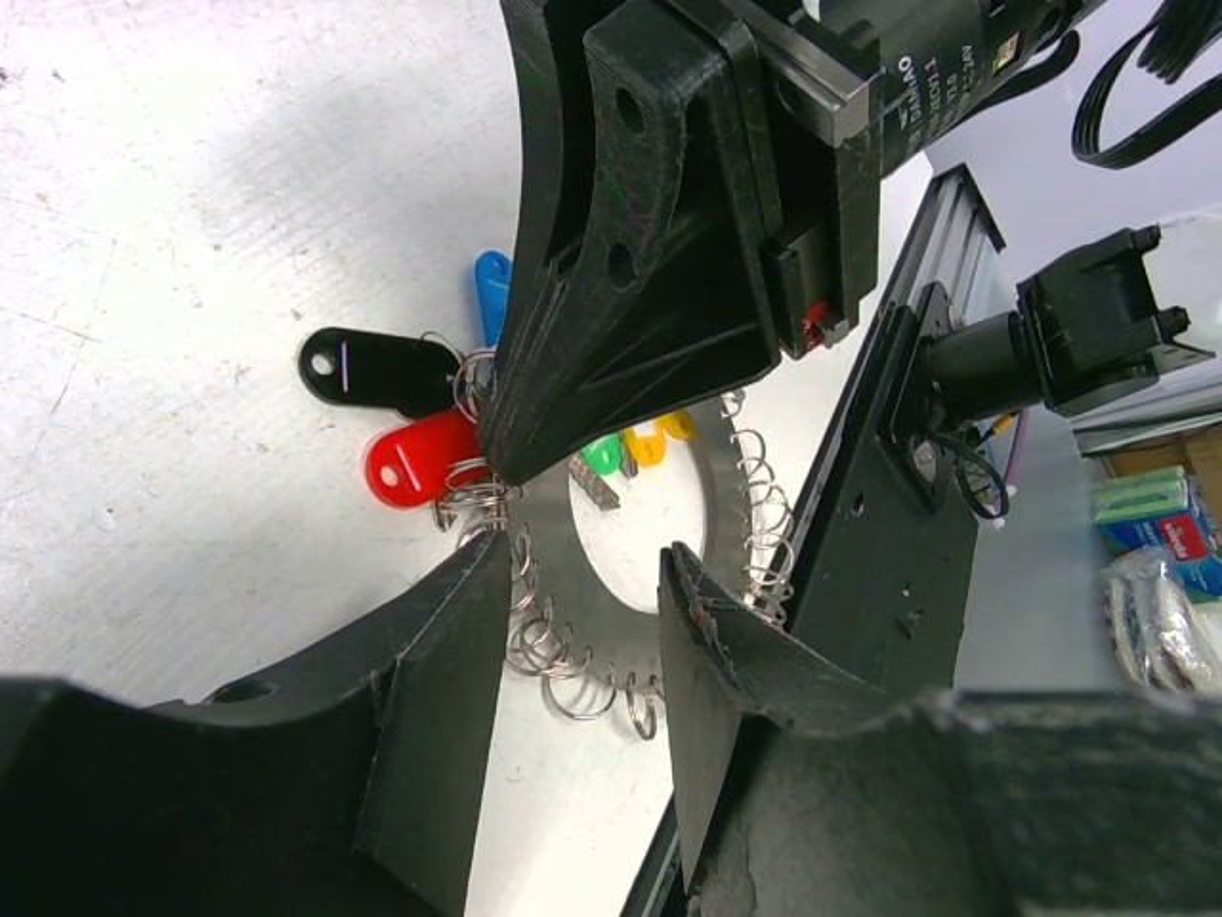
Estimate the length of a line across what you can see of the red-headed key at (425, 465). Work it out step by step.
Physical size ≈ 2.2 cm
Edge pixels: (410, 426), (438, 497)
Apparent size = sqrt((438 - 410)^2 + (497 - 426)^2) = 76 px
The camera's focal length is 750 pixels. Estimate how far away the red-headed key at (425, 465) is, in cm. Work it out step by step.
Depth = focal length * physical size / apparent size = 750 * 2.2 / 76 = 21.7 cm
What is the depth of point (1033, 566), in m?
0.568
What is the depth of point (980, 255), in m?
0.681
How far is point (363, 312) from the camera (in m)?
0.220
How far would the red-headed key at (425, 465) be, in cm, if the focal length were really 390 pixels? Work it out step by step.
Depth = focal length * physical size / apparent size = 390 * 2.2 / 76 = 11.3 cm
